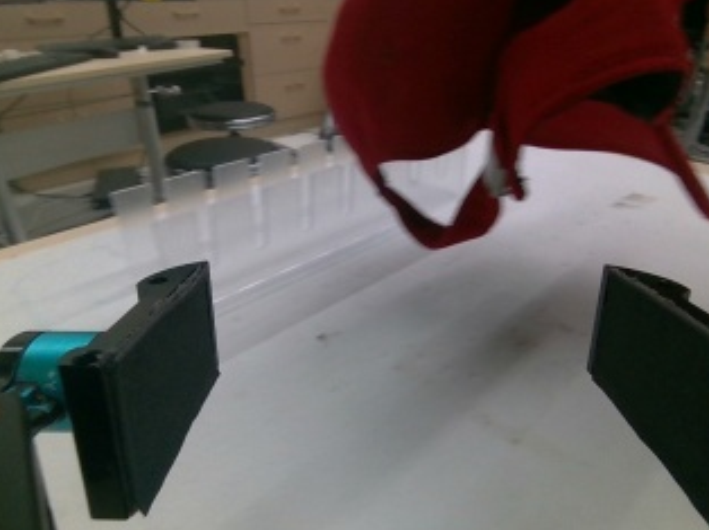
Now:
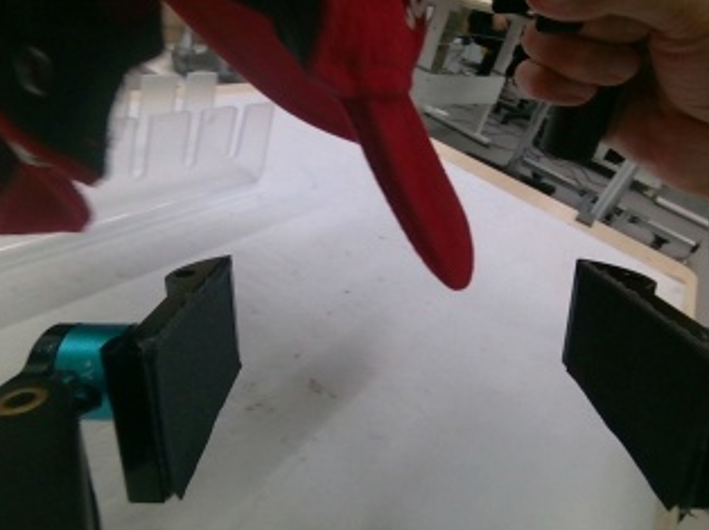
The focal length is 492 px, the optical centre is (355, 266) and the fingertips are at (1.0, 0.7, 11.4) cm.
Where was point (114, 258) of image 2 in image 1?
[380, 259]
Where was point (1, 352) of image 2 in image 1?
[335, 320]
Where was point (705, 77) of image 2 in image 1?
out of view
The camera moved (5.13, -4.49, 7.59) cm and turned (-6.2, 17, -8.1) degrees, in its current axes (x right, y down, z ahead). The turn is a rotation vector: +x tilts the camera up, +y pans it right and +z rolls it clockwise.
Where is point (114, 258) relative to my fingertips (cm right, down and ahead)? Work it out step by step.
Same point in image 1: (380, 259)
Lens distortion: small
With the camera's turn undone = (380, 259) rotated by (6.2, -17, 8.1) degrees = (236, 197)
Shift in x = 236 - 114 = 122 px
Pixels from centre = 236 - 355 = -119 px
Depth = (focal length × move right - pixels from centre × move ahead) / shift = (492 × 5.13 - (-119) × 7.59) / 122 = (2523.96 - (-903.21)) / 122 = 3427.17 / 122 = 28.1 cm
Right of the camera = (x - centre x) × depth / focal length = (114 - 355) × 28.1 / 492 = -13.8 cm
Down from the camera = (y - centre y) × depth / focal length = (258 - 266) × 28.1 / 492 = -0.5 cm
Offset = (right, down, depth) - fingertips = (-13.8, -0.5, 28.1) - (1.0, 0.7, 11.4) = (-14.8, -1.2, 16.7) cm
Would the fingertips close on that exact spot? no
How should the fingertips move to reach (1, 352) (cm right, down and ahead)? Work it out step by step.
Same point in image 1: (335, 320)
Lens distortion: small
With the camera's turn undone = (335, 320) rotated by (6.2, -17, 8.1) degrees = (179, 254)
Shift in x = 179 - 1 = 178 px
Pixels from centre = 179 - 355 = -176 px
Depth = (focal length × move right - pixels from centre × move ahead) / shift = (492 × 5.13 - (-176) × 7.59) / 178 = (2523.96 - (-1335.84)) / 178 = 3859.8 / 178 = 21.7 cm
Right of the camera ≈ -15.8 cm
Down from the camera ≈ 3.9 cm
Offset = (right, down, depth) - fingertips = (-15.8, 3.9, 21.7) - (1.0, 0.7, 11.4) = (-16.8, 3.2, 10.3) cm
Would the fingertips close on that exact spot? no
